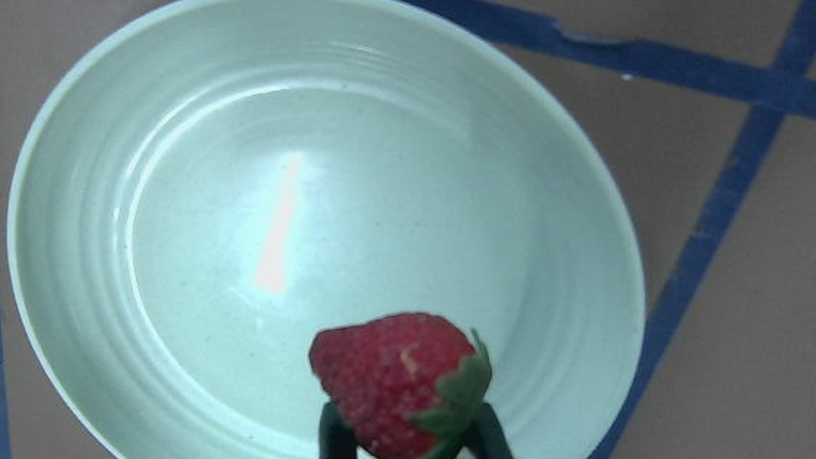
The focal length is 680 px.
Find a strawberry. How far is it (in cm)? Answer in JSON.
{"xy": [405, 379], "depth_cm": 13.6}
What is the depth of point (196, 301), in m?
0.239
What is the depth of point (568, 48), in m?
0.188
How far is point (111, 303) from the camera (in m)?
0.240
